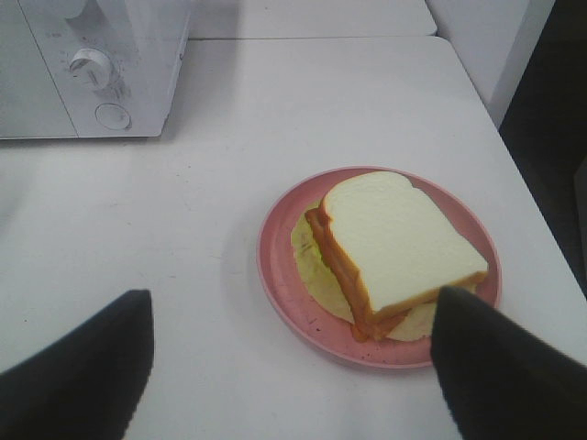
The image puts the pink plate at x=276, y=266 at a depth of 41.4cm.
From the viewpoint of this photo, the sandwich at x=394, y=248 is 37.5cm away.
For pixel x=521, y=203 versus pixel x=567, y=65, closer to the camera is pixel x=521, y=203.
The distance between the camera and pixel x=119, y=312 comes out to 10.0cm.
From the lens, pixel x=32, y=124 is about 50.9cm away.
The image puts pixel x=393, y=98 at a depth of 60.6cm.
